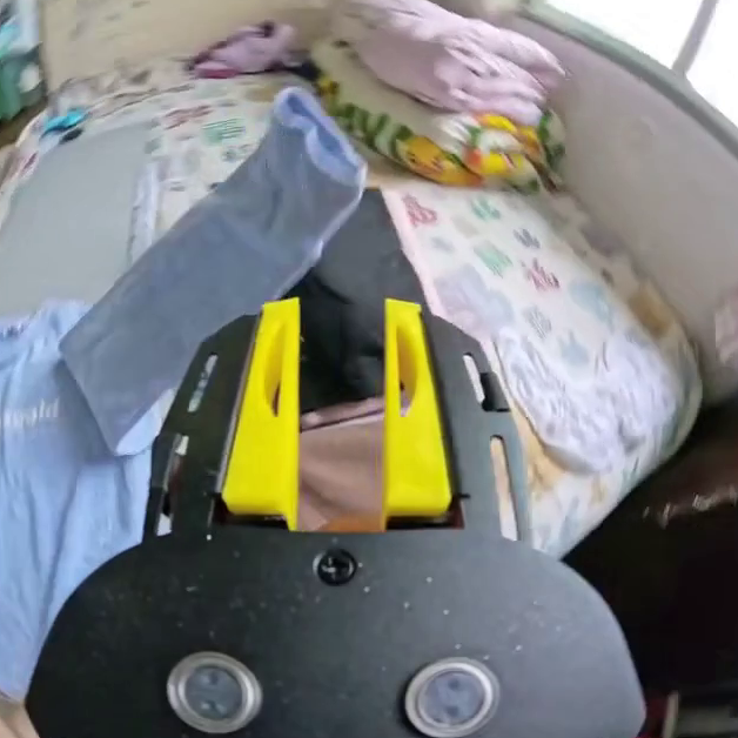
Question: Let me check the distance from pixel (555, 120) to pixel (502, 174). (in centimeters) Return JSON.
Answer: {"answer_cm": 37.3}

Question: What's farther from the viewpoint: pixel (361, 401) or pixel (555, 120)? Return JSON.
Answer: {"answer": "pixel (555, 120)"}

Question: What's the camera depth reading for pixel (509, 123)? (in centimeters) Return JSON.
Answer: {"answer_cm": 77.9}

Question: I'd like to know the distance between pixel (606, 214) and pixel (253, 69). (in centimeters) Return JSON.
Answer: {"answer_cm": 173.6}

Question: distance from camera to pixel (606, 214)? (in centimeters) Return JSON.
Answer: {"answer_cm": 97.8}

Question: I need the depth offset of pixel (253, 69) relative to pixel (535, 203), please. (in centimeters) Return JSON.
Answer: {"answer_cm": 14.8}

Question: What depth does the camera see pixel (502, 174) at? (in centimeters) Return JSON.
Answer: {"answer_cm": 90.3}

